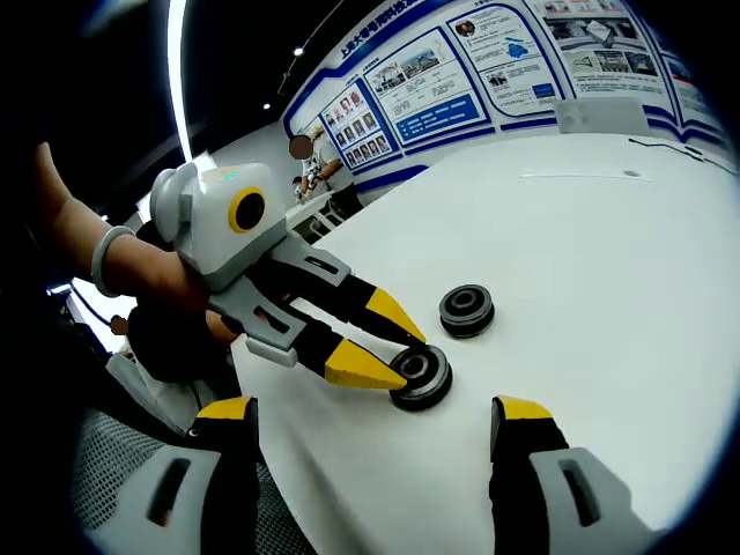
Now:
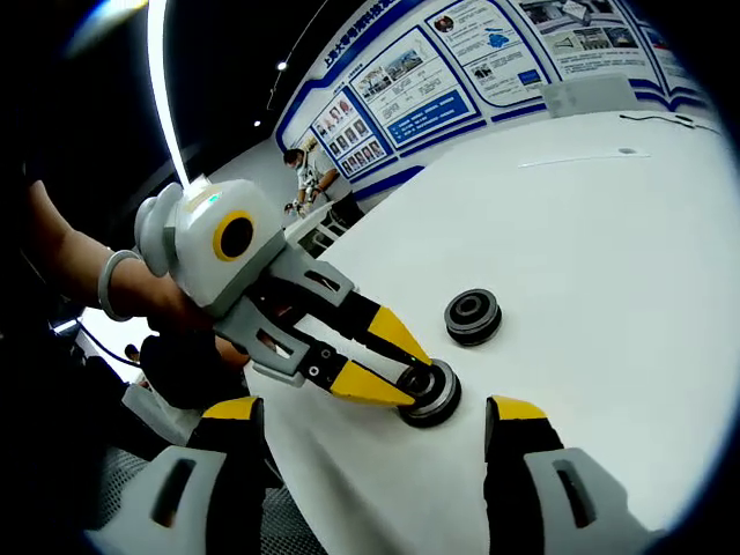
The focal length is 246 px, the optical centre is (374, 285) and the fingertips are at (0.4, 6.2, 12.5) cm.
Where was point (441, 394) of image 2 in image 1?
[433, 379]
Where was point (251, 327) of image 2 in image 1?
[248, 303]
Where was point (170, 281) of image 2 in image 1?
[172, 255]
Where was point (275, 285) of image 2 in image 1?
[275, 267]
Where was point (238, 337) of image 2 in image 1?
[235, 311]
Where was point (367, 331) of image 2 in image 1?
[365, 308]
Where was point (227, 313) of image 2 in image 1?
[225, 289]
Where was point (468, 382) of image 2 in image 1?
[459, 370]
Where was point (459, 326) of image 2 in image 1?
[453, 317]
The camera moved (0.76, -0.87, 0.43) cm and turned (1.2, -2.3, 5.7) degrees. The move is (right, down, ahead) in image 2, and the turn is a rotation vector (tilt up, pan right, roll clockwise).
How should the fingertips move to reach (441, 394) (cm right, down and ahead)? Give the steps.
Match in image 1: (433, 379)
Lens distortion: too large to triangulate
Depth by eye ≈ 12.8 cm
Right of the camera ≈ 3.9 cm
Down from the camera ≈ 6.3 cm
From the fingertips = (right, down, depth) − fingertips = (3.9, 6.3, 12.8) − (0.4, 6.2, 12.5) = (3.5, 0.1, 0.3) cm
Would closing now pinch that exact spot? maybe
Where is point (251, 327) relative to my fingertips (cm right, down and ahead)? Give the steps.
Match in image 1: (248, 303)
Lens distortion: too large to triangulate
Depth by eye ≈ 13.5 cm
Right of the camera ≈ -7.5 cm
Down from the camera ≈ 2.6 cm
From the fingertips = (right, down, depth) − fingertips = (-7.5, 2.6, 13.5) − (0.4, 6.2, 12.5) = (-7.9, -3.6, 1.0) cm
Would closing now pinch that exact spot? no
